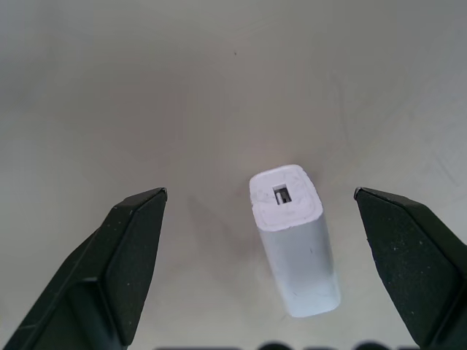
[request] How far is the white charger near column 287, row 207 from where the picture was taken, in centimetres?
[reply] Approx. 9.6 cm
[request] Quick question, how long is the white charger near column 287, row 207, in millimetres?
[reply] Approx. 56 mm
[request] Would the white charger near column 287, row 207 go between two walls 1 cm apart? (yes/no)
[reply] No
